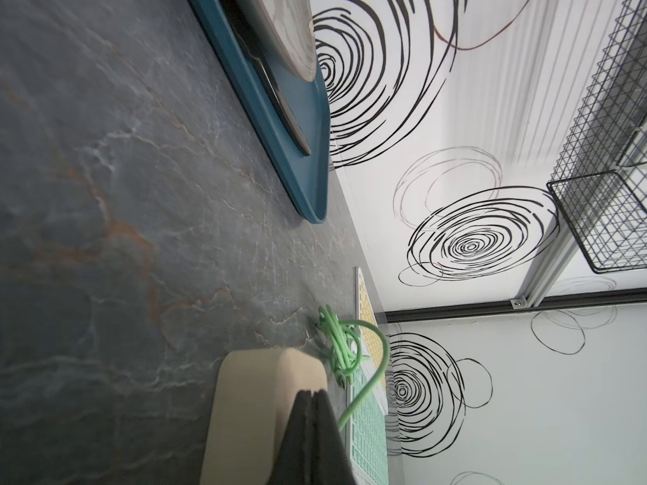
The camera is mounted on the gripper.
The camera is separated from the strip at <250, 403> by 8.9cm.
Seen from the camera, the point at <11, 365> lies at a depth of 5.0cm.
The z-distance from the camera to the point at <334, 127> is 41.5cm.
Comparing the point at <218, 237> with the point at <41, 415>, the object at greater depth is the point at <218, 237>.
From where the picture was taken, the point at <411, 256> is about 68.3cm away.
